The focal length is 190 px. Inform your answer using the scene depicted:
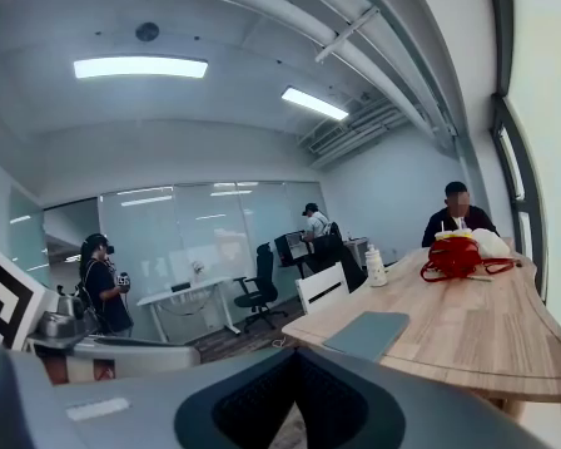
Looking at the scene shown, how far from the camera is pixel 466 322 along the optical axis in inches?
11.17

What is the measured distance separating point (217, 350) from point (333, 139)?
4.07 meters

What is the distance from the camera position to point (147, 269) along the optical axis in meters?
2.33

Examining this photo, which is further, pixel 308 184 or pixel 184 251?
pixel 308 184

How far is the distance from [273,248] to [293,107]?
101.21 inches

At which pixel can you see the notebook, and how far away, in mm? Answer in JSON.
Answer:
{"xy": [367, 335], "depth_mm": 389}

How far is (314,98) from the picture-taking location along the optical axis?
88.61 inches

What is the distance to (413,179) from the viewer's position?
115.04 inches

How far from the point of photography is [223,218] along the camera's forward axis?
3.13 metres

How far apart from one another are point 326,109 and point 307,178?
1930mm

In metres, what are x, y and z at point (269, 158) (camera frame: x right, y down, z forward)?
(-0.224, -1.342, 3.824)

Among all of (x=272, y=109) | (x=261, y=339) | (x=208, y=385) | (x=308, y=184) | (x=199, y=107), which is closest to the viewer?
(x=208, y=385)

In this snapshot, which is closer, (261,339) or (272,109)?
(261,339)

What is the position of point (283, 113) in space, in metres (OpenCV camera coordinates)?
(0.031, -2.041, 3.299)

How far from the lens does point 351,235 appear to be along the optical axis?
4.15m

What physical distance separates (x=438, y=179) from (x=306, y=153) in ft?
9.52

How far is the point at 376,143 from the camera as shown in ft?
11.28

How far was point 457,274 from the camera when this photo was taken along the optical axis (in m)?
0.53
